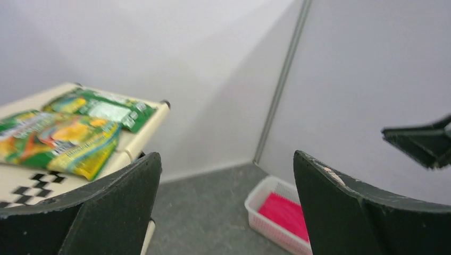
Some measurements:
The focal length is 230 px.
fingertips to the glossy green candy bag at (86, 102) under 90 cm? Yep
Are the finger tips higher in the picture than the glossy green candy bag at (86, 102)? Nope
